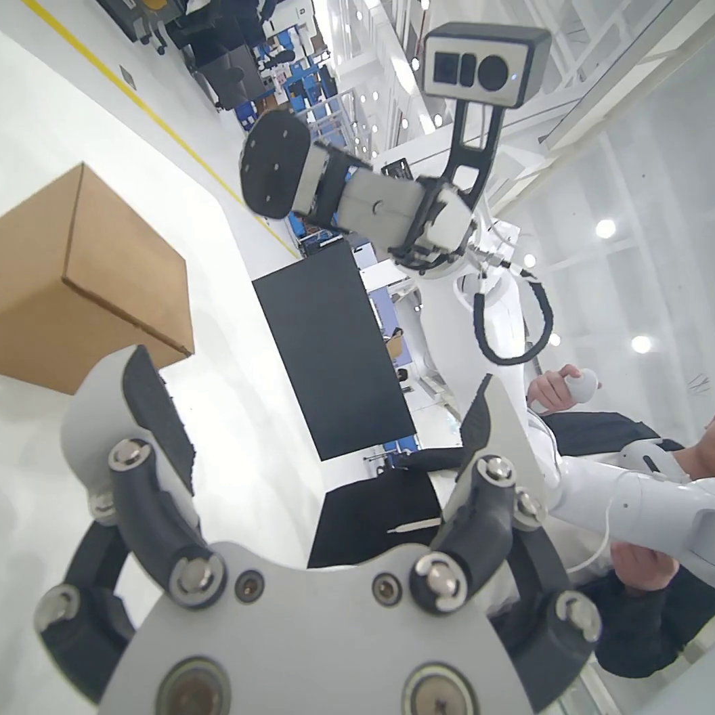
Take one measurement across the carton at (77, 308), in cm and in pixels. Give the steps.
Physical span: about 11.4 cm
Endpoints: (50, 389), (116, 193)
Span in pixels = sqrt((116 - 50)^2 + (389 - 193)^2) = 207 px
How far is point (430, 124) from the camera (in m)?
5.619
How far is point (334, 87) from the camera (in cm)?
563.6
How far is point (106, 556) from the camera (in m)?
0.075
